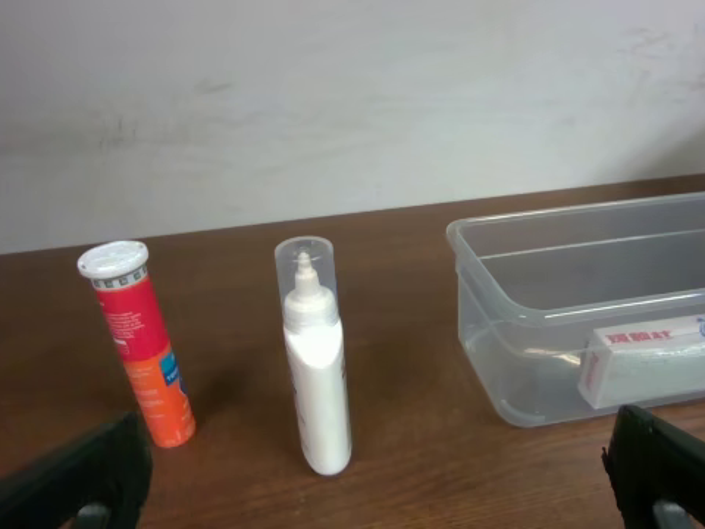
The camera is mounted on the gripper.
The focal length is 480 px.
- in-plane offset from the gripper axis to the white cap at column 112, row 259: left: 142 mm, then down: 35 mm
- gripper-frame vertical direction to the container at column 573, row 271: down
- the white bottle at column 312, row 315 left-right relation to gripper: left
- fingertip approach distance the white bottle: 133 mm
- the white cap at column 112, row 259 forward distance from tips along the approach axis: 155 mm
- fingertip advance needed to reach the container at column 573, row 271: 287 mm
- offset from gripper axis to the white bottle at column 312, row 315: left: 35 mm, then down: 55 mm
